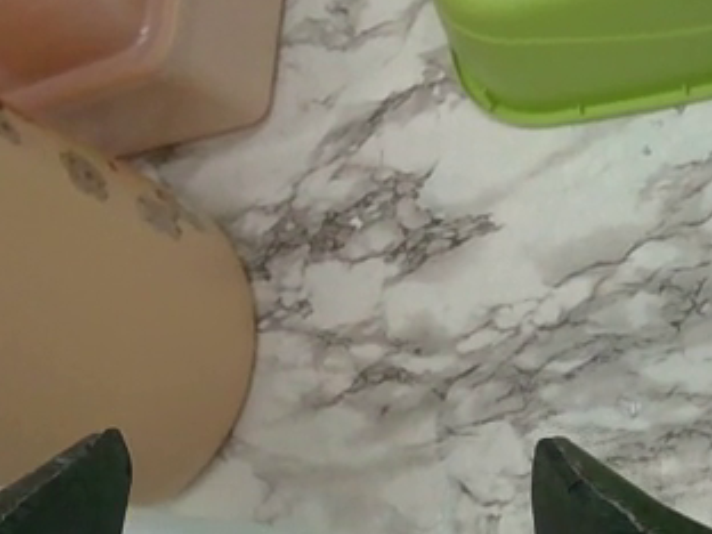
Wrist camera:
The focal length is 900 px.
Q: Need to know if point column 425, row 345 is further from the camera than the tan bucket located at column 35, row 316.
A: yep
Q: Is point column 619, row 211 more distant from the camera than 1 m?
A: nope
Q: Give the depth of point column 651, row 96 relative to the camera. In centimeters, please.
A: 44.0 cm
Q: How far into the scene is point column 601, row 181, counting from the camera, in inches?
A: 17.5 in
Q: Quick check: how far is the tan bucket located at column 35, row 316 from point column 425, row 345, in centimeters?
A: 19.7 cm
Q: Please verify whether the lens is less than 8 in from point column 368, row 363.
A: nope
